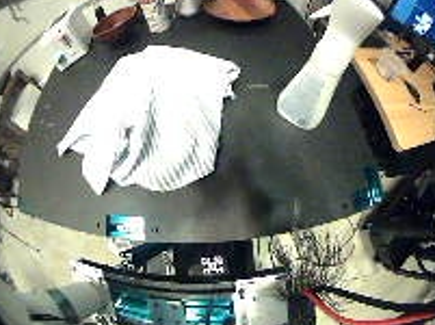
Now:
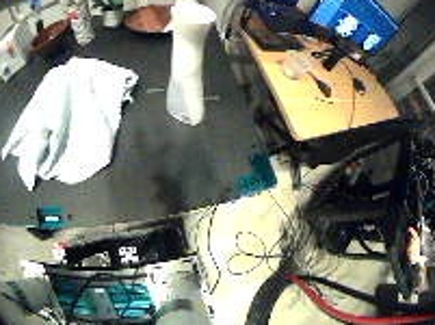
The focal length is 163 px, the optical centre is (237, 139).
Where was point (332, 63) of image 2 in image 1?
[416, 64]
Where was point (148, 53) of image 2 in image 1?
[238, 44]
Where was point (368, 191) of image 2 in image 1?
[432, 206]
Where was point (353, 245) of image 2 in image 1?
[410, 263]
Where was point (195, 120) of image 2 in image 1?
[313, 123]
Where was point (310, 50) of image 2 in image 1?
[393, 49]
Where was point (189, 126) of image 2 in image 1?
[301, 130]
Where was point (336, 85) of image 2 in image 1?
[422, 89]
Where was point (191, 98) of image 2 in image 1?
[322, 97]
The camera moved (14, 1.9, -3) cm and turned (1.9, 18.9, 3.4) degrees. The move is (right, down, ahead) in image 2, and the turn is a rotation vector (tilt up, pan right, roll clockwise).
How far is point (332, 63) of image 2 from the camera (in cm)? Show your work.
In image 1: (416, 64)
Lens distortion: too large to triangulate
Depth by eye: about 74.2 cm
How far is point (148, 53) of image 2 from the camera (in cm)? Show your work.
In image 1: (238, 44)
Lens distortion: too large to triangulate
Depth by eye: about 46.1 cm
